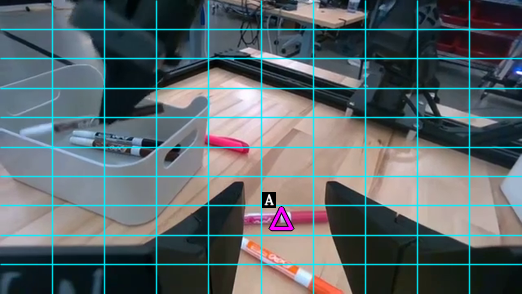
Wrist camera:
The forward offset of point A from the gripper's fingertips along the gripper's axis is 128 mm.
